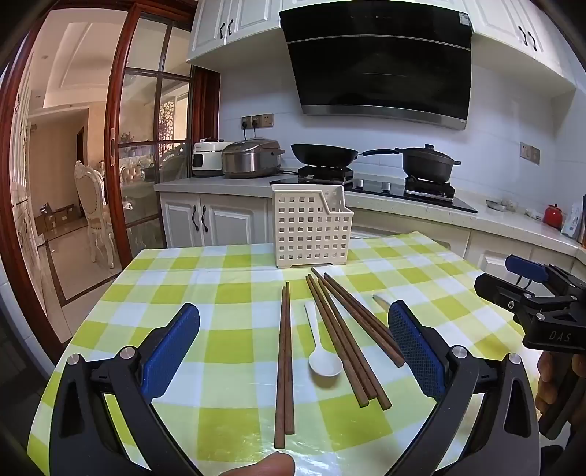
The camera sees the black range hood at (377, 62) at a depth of 0.745 metres.
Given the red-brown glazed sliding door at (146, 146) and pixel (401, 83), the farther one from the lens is the red-brown glazed sliding door at (146, 146).
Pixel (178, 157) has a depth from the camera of 1.402 metres.
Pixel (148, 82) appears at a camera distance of 0.938 metres.
